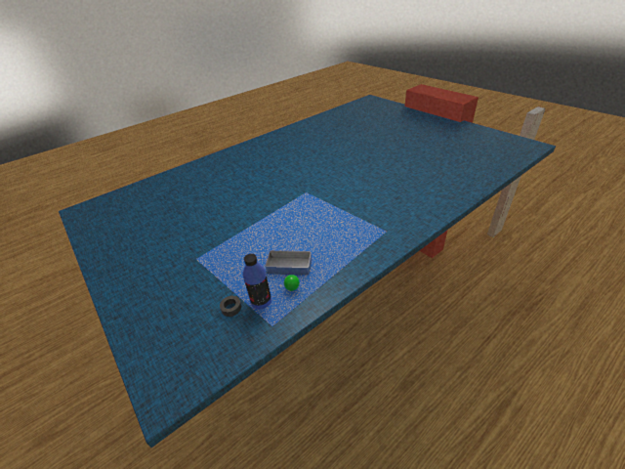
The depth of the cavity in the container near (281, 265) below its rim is 2.6 centimetres.
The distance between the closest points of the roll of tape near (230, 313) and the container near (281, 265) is 11.7 centimetres.
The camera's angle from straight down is 50°.
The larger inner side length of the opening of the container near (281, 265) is 11.9 centimetres.
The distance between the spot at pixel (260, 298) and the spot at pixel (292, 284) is 9.2 centimetres.
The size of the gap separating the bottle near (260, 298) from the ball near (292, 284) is 4.0 centimetres.
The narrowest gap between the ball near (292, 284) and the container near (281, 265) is 2.9 centimetres.
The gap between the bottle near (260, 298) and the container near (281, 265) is 7.0 centimetres.
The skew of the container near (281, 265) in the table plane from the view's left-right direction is 7°.
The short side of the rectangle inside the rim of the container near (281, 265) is 6.2 centimetres.
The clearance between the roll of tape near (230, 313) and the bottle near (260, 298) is 2.5 centimetres.
